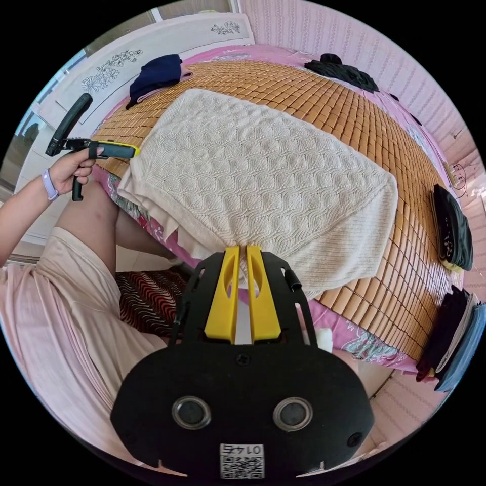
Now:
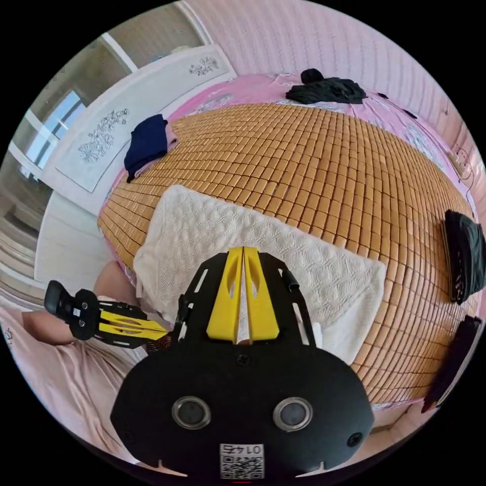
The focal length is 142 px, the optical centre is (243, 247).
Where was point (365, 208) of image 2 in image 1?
[369, 149]
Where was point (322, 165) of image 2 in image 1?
[334, 112]
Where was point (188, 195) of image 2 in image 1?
[212, 95]
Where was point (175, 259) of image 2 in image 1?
[182, 148]
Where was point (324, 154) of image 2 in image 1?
[336, 106]
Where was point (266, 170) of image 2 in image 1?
[285, 100]
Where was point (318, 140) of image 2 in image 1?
[331, 98]
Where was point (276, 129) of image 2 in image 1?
[294, 81]
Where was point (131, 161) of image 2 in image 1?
[139, 85]
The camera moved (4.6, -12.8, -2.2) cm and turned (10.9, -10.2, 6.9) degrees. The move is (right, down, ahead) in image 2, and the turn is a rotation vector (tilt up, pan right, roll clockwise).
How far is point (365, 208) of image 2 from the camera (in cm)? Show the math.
Match in image 1: (369, 149)
Lens distortion: too large to triangulate
Estimated depth ≈ 18.6 cm
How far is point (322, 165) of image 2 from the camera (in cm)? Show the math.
Match in image 1: (334, 112)
Lens distortion: too large to triangulate
Estimated depth ≈ 23.0 cm
